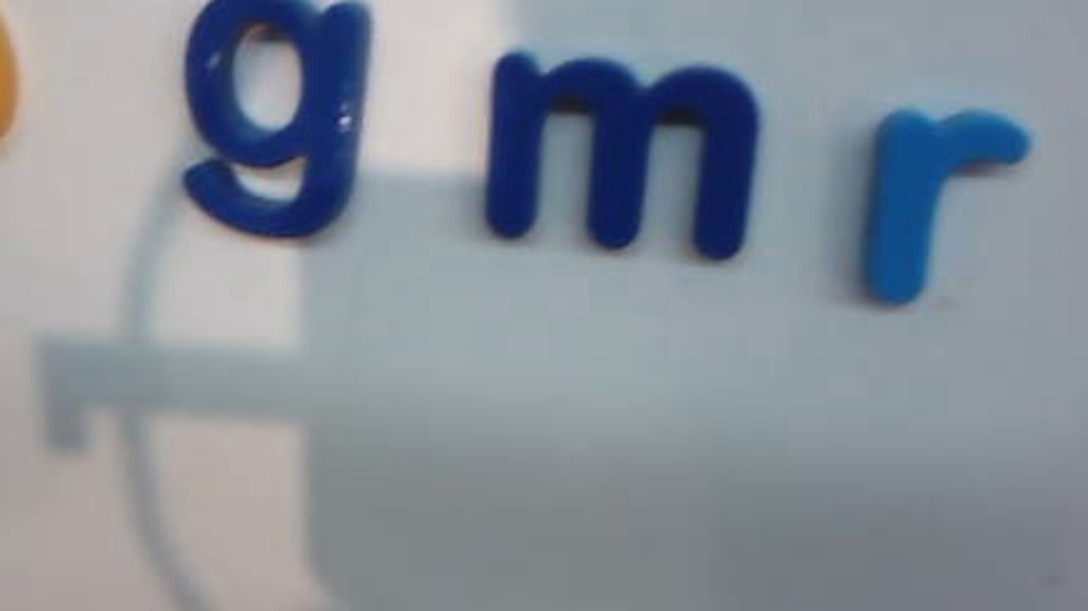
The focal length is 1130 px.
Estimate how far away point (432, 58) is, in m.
0.146
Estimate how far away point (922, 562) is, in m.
0.156
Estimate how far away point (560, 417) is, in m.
0.158
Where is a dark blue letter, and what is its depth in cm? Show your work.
Pixel: (328, 38)
Endpoints: (191, 105), (360, 120)
Size in the image = sqrt((360 - 191)^2 + (120 - 105)^2) = 170 px
Real size ≈ 2.3 cm
Depth = focal length * real size / size in the image = 1130 * 2.3 / 170 = 15.3 cm
